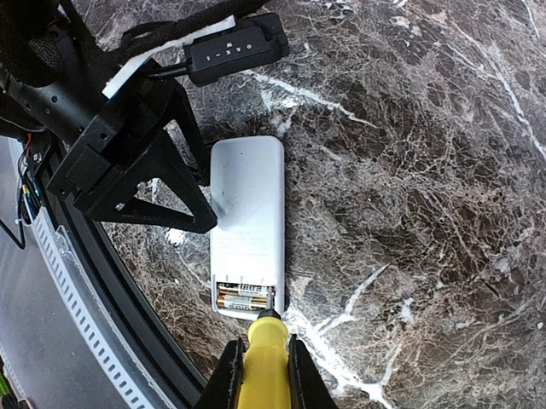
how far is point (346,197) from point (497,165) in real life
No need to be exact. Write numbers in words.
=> Five inches.
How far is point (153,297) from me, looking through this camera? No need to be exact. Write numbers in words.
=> Ten inches.
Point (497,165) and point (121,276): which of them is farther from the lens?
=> Point (121,276).
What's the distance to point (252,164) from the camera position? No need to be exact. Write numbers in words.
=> Eight inches.
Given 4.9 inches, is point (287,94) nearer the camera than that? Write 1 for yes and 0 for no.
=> 0
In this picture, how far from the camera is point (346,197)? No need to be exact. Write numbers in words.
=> Eight inches.
